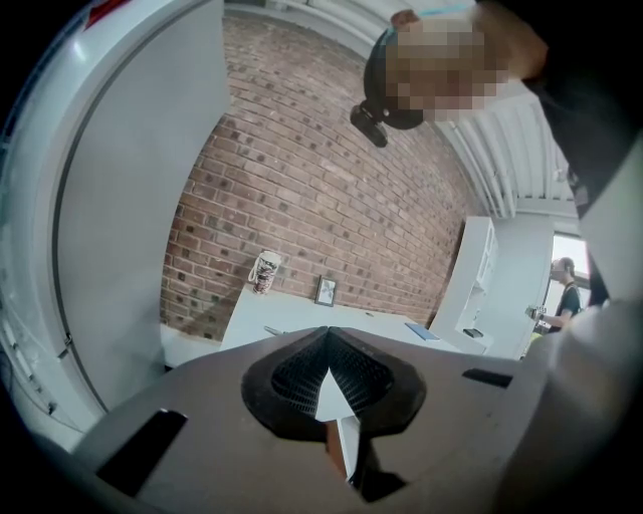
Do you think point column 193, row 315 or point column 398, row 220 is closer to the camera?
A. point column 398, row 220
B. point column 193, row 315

B. point column 193, row 315

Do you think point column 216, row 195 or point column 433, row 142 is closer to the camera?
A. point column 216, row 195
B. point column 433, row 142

A. point column 216, row 195

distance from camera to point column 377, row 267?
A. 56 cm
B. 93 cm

B. 93 cm

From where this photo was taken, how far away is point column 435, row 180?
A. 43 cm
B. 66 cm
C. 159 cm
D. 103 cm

D. 103 cm

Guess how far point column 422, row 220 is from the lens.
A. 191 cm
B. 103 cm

B. 103 cm

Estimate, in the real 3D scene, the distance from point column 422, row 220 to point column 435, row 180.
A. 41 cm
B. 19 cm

A. 41 cm

